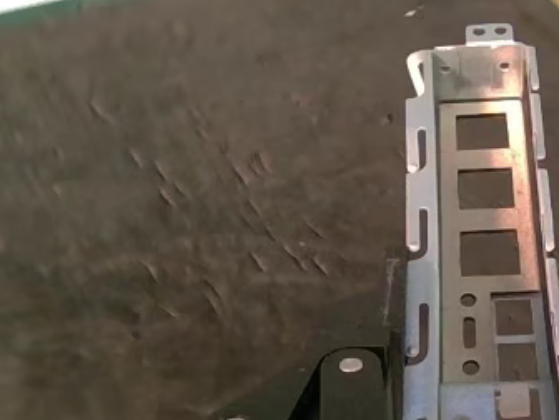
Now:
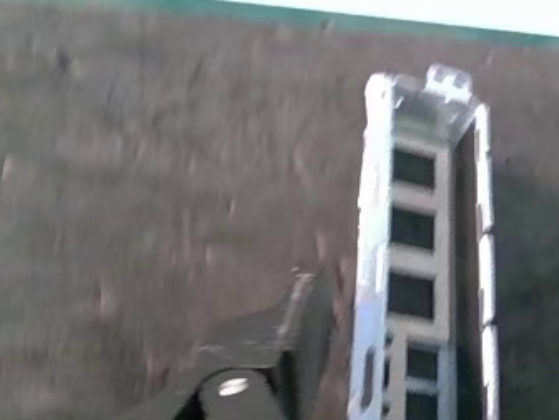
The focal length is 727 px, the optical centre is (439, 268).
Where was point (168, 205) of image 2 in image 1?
[12, 168]
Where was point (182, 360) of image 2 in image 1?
[66, 260]
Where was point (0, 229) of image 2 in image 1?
out of view
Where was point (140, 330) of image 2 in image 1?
[28, 252]
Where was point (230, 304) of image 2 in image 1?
[85, 215]
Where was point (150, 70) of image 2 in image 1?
out of view
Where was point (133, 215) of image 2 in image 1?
out of view
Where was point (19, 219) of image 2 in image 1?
out of view
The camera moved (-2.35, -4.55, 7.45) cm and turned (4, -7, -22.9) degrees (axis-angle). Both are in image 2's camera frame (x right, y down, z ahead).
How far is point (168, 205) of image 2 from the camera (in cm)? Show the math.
Same point in image 1: (12, 168)
Lens distortion: small
With the camera's turn undone = (12, 168) rotated by (-4, 7, 22.9) degrees = (183, 92)
Shift in y = 92 - 205 = -113 px
Pixels from centre = 92 - 268 = -176 px
Depth = (focal length * move down - pixels from centre * move ahead) / shift = (727 * (-4.55) - (-176) * 7.45) / (-113) = (-3307.85 - (-1311.2)) / (-113) = -1996.65 / (-113) = 17.7 cm
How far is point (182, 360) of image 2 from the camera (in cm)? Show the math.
Same point in image 1: (66, 260)
Lens distortion: small
With the camera's turn undone = (66, 260) rotated by (-4, 7, 22.9) degrees = (192, 189)
Shift in y = 189 - 360 = -171 px
Pixels from centre = 189 - 268 = -79 px
Depth = (focal length * move down - pixels from centre * move ahead) / shift = (727 * (-4.55) - (-79) * 7.45) / (-171) = (-3307.85 - (-588.55)) / (-171) = -2719.3 / (-171) = 15.9 cm
